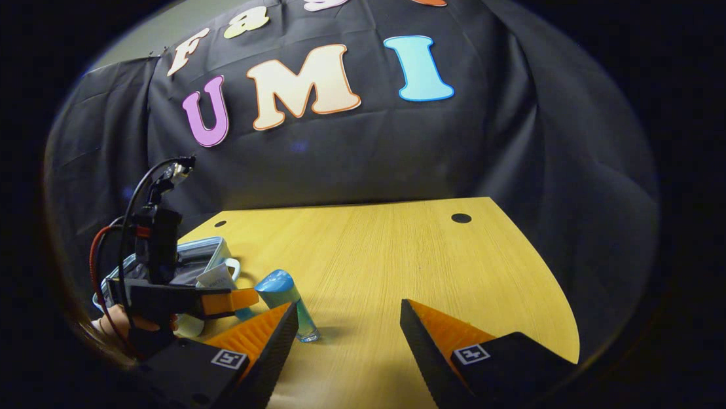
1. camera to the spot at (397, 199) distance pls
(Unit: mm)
730mm.
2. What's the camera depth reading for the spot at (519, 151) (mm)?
629mm.
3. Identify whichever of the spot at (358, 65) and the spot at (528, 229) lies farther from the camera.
The spot at (528, 229).
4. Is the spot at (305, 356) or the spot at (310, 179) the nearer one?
The spot at (305, 356).
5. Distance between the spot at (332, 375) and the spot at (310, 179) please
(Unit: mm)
662mm.
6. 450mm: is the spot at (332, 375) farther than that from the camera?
No.
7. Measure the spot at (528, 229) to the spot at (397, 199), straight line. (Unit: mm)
649mm.
